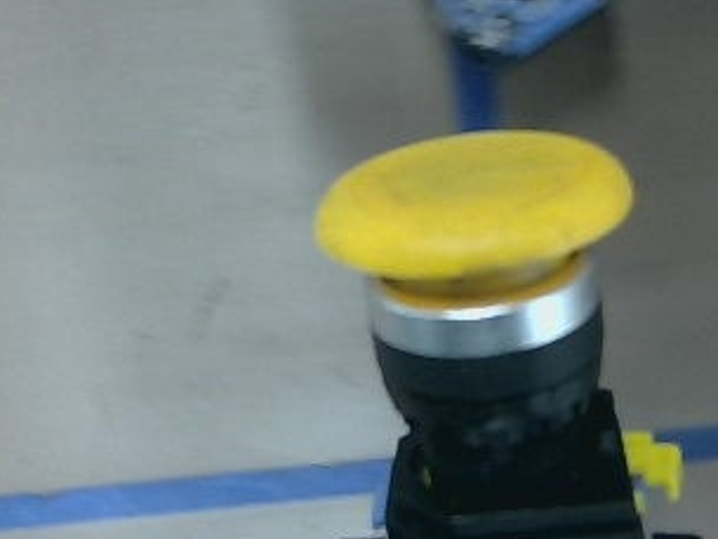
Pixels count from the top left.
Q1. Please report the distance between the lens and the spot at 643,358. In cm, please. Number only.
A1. 26.9

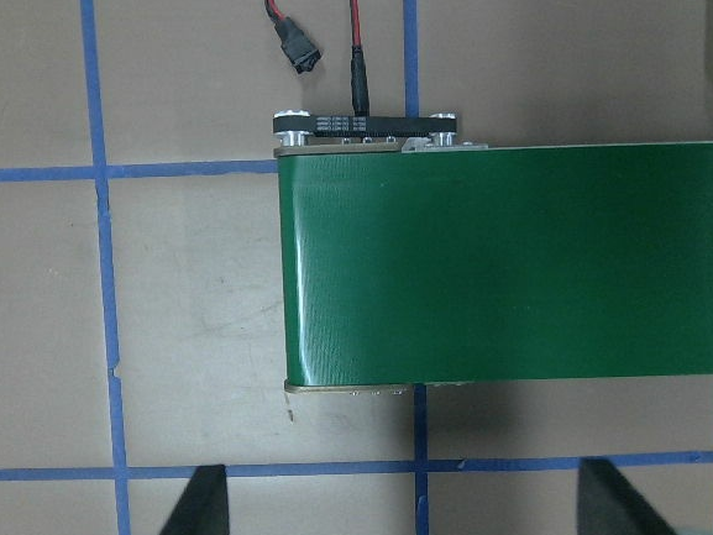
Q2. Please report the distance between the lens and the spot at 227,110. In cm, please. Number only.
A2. 43.0

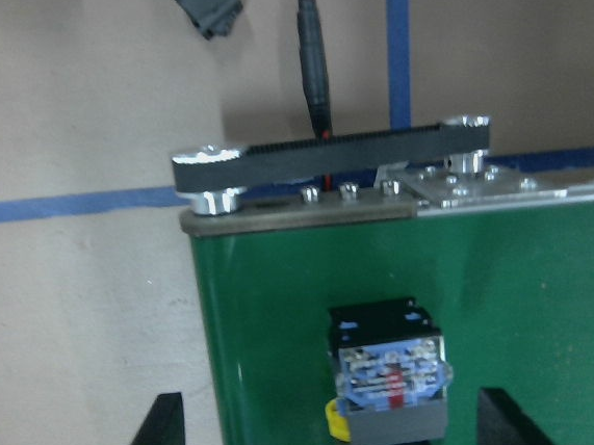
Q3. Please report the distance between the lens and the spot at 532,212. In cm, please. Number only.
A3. 16.8

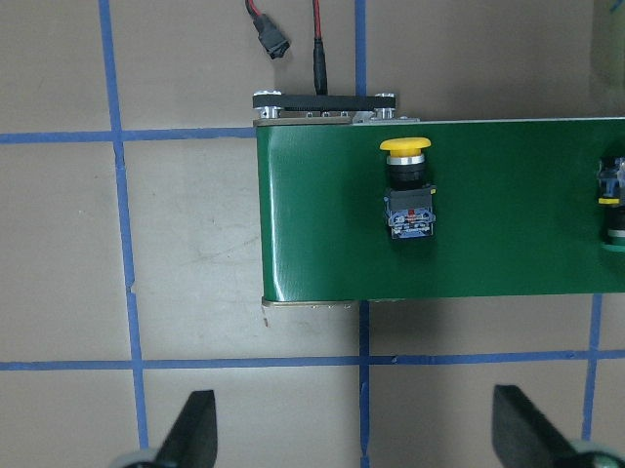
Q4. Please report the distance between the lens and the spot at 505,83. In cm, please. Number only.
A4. 43.1

